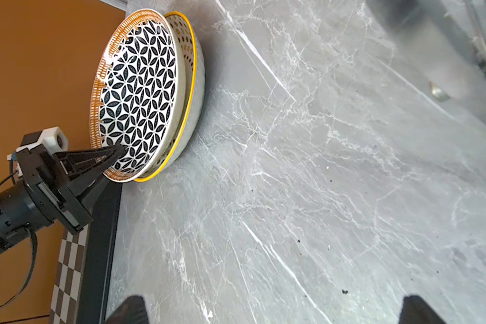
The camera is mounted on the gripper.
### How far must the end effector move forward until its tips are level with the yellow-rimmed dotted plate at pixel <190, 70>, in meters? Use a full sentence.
The forward distance from the fingertips along the gripper's pointing direction to the yellow-rimmed dotted plate at pixel <190, 70> is 0.274 m.

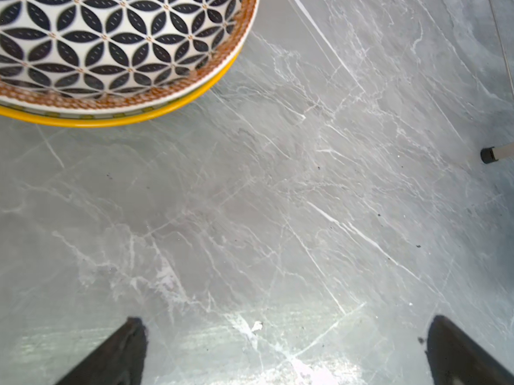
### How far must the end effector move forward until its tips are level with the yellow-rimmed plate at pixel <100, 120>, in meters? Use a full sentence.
The forward distance from the fingertips along the gripper's pointing direction to the yellow-rimmed plate at pixel <100, 120> is 0.089 m.

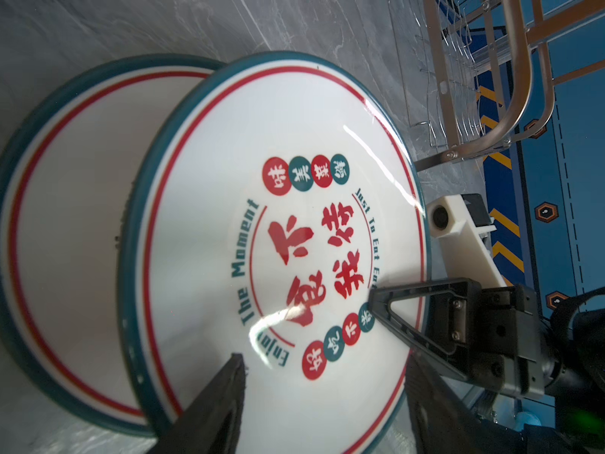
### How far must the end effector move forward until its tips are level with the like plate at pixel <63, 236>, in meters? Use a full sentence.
The forward distance from the fingertips along the gripper's pointing direction to the like plate at pixel <63, 236> is 0.030 m.

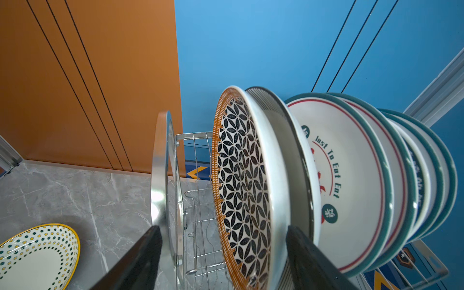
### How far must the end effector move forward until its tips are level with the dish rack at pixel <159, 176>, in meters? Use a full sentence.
The forward distance from the fingertips along the gripper's pointing direction to the dish rack at pixel <159, 176> is 0.046 m.

